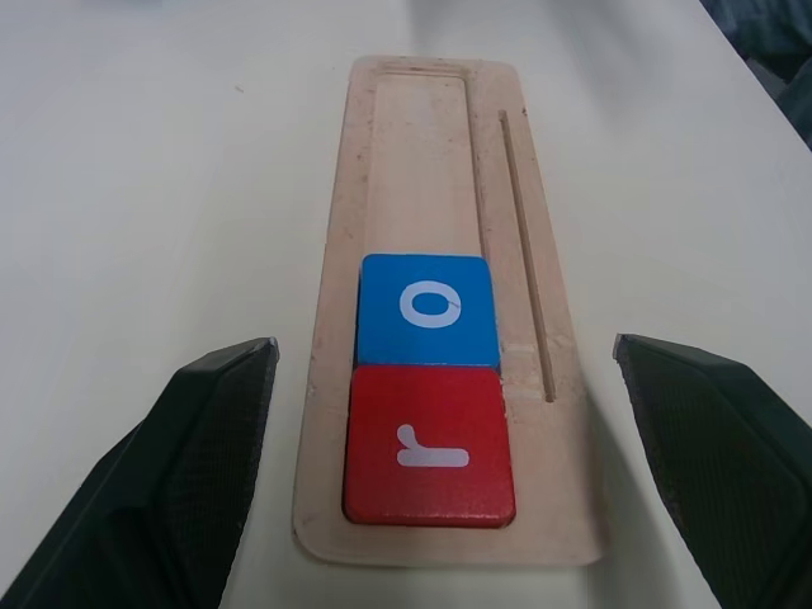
Operator: is the blocks thinner than 1 cm across
Robot: No.
Operator: What is the distance between the camera and the blocks?
Robot: About 9.8 cm.
